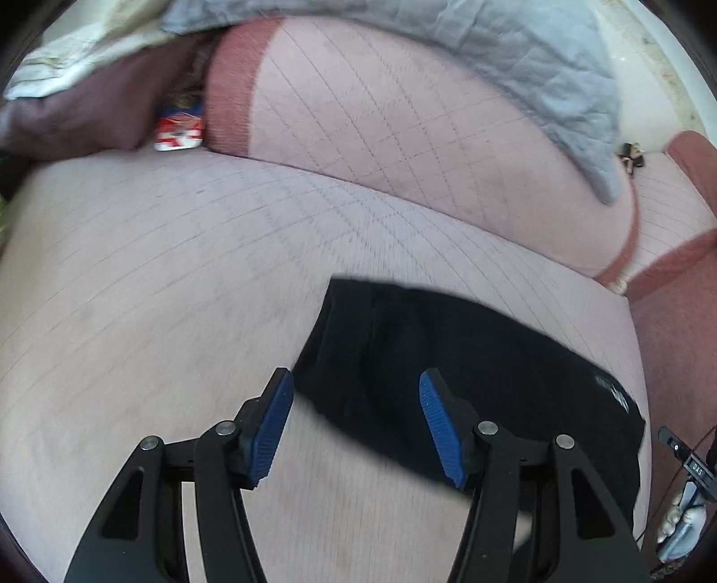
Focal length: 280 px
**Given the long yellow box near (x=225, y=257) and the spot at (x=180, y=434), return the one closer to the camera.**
no long yellow box in view

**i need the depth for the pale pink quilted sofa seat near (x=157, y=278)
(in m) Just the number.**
0.181

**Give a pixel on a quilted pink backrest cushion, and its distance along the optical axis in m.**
(x=403, y=121), 0.253 m

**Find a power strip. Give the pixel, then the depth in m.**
can't see any power strip

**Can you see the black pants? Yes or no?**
yes

